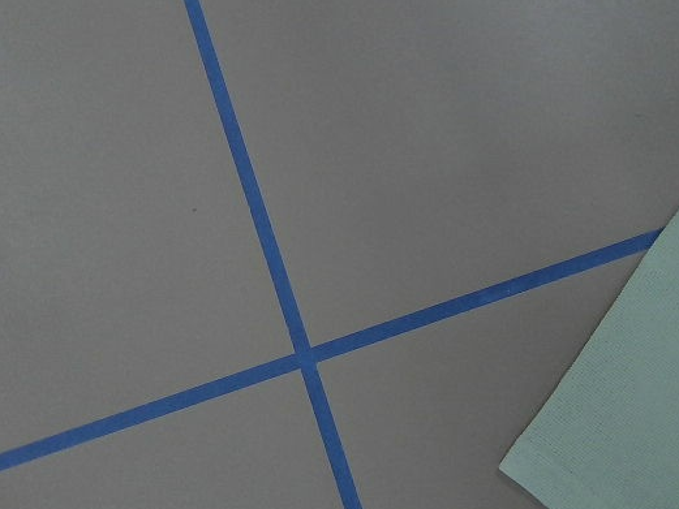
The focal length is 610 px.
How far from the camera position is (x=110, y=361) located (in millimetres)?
380

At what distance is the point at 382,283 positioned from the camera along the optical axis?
1.250 ft

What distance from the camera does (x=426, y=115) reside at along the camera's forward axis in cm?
39.9

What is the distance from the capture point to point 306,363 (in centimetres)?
37.5

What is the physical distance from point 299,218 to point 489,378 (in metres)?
0.155

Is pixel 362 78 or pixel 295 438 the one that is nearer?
pixel 295 438

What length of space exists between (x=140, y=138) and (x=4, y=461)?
8.54 inches

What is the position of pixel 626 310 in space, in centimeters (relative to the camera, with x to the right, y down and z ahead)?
(17.7, 3.5, 37.1)

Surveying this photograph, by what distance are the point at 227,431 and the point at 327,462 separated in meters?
0.064

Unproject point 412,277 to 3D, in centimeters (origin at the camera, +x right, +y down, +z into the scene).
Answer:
(4.6, 1.5, 38.1)

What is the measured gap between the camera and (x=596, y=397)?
363mm

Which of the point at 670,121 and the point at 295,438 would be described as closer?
the point at 295,438

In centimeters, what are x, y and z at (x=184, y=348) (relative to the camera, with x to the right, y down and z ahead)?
(-9.6, 5.8, 37.9)

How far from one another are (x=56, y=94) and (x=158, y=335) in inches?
7.03

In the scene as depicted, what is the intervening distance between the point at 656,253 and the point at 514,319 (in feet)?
0.327

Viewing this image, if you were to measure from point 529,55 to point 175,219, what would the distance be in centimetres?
25.9

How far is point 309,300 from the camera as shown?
0.381 meters

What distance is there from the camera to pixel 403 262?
15.07 inches

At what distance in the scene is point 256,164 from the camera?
0.397m

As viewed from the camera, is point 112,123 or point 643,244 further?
point 112,123

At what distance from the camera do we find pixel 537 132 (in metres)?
0.394
